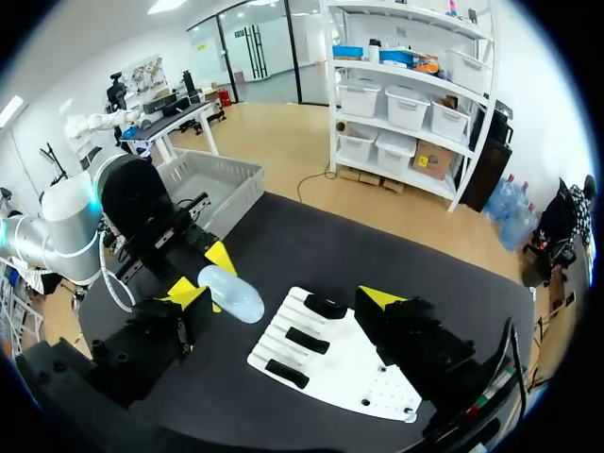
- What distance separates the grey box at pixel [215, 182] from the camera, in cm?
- Approx. 57.9 centimetres.
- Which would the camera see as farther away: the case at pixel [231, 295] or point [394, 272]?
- Point [394, 272].
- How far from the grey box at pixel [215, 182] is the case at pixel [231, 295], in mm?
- Approx. 527 millimetres.
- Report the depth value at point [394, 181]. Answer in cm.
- Approx. 151.2 centimetres.
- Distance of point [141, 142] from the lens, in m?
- Approx. 1.204 metres.
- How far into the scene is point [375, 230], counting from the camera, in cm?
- Approx. 40.1 centimetres.
